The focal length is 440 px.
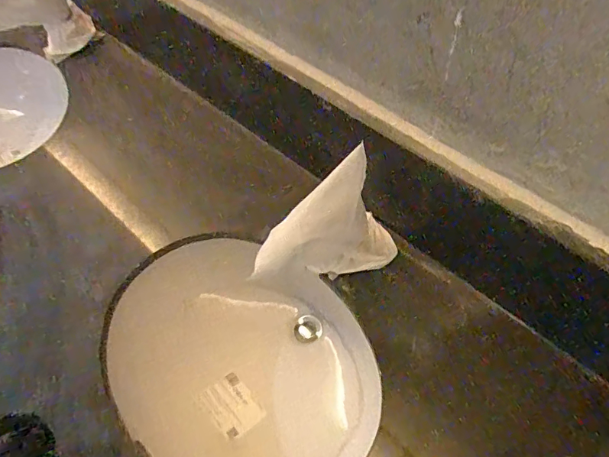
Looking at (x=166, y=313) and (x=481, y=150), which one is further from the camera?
(x=166, y=313)

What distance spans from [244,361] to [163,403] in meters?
0.150

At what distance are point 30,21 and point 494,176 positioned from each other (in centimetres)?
95.8

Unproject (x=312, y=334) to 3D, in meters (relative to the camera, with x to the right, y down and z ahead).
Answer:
(0.016, 0.200, 0.825)

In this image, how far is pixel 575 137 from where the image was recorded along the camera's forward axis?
0.385 metres

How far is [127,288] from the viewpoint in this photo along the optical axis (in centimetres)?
69.9

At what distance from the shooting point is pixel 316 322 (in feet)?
2.741

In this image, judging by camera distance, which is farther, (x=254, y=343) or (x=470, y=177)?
(x=254, y=343)

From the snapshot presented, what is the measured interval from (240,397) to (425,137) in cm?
52.3

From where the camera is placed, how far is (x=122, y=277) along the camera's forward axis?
0.700 metres

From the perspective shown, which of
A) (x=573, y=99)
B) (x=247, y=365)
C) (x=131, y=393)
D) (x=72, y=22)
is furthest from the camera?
(x=72, y=22)

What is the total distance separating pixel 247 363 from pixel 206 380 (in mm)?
78

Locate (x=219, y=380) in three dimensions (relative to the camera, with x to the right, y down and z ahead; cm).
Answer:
(-14.3, 25.9, 74.9)

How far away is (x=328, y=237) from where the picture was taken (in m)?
0.545

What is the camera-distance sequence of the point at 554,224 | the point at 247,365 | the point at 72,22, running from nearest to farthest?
the point at 554,224, the point at 247,365, the point at 72,22

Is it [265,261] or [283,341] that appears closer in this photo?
[265,261]

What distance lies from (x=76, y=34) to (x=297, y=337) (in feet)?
2.555

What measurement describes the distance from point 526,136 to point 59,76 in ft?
3.361

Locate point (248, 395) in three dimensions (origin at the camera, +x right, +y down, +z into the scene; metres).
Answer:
(-0.095, 0.287, 0.755)

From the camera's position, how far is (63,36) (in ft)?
3.118

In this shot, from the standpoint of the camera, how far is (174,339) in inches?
28.95

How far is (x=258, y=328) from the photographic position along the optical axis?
81.5cm

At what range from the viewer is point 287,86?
0.669 m
